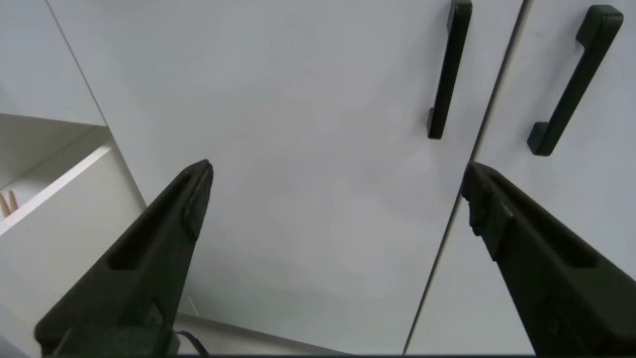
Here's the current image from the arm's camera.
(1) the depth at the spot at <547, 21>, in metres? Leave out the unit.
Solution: 0.211
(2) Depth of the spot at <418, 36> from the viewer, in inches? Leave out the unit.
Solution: 9.6
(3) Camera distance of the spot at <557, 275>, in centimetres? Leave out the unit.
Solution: 7.5
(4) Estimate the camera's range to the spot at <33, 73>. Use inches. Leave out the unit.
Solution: 14.3
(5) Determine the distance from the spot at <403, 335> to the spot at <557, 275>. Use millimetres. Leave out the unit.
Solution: 464
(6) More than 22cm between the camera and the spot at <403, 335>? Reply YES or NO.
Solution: YES
